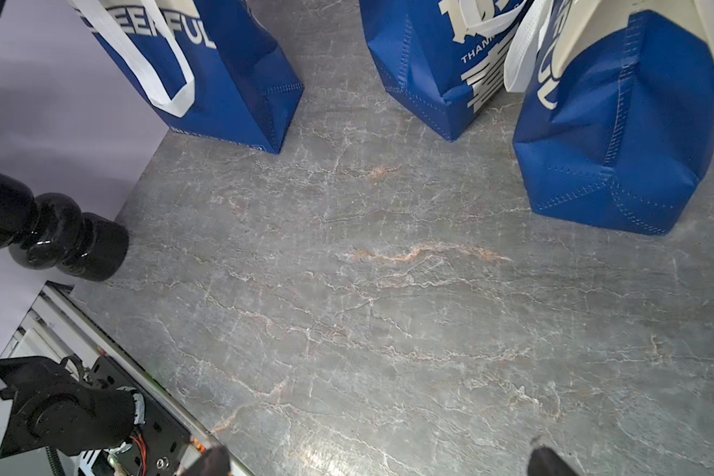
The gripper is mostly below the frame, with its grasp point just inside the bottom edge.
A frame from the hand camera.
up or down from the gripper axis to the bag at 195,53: Up.
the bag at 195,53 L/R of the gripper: Left.
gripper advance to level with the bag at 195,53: 0.389 metres.
